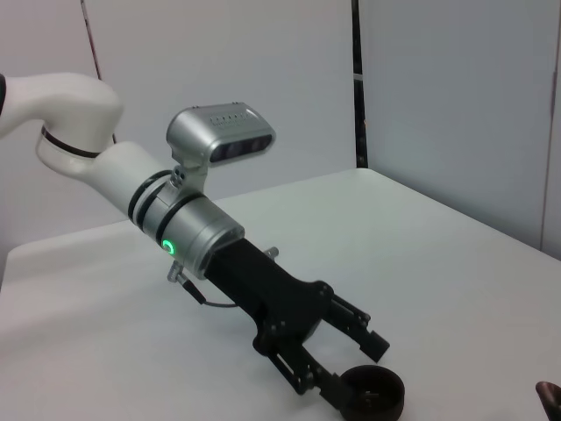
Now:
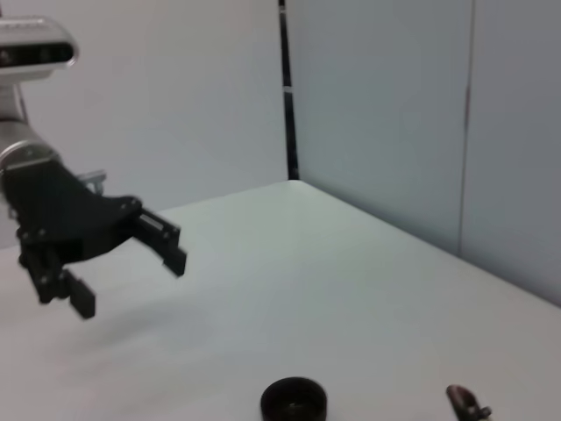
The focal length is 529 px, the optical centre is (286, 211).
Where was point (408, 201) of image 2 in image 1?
[485, 191]
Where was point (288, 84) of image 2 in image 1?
[359, 72]
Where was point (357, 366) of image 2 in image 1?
[432, 358]
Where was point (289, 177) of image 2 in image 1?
[358, 164]
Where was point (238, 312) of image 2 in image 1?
hidden
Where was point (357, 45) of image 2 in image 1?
[433, 29]
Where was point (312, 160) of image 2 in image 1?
[382, 149]
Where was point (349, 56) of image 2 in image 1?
[425, 41]
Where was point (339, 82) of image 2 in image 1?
[413, 68]
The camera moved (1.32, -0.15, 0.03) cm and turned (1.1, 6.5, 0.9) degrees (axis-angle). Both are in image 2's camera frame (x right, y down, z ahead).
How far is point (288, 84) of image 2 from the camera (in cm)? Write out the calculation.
In image 1: (359, 72)
Lens distortion: small
Corrected for the turn = (359, 72) rotated by (-1.1, -6.5, -0.9) degrees = (296, 83)
Shift in x = 296 - 288 = 8 px, too small to triangulate
Depth: about 93.2 cm
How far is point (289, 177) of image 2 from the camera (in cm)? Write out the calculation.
In image 1: (358, 164)
Lens distortion: small
Corrected for the turn = (358, 164) rotated by (-1.1, -6.5, -0.9) degrees = (297, 174)
Shift in x = 297 - 289 = 8 px, too small to triangulate
Depth: about 100.0 cm
